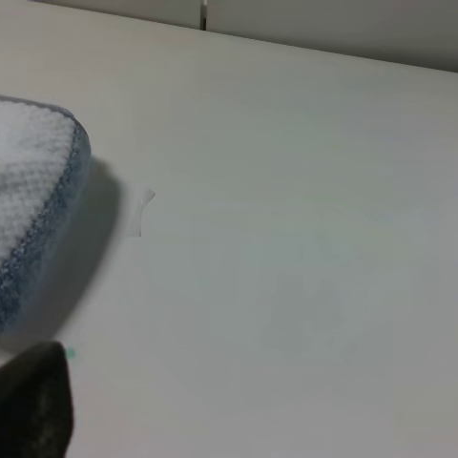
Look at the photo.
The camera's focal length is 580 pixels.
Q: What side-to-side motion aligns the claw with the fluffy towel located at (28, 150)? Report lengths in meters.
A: Roughly 0.162 m to the left.
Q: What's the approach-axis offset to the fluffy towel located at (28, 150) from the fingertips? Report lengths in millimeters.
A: 303 mm in the pointing direction.
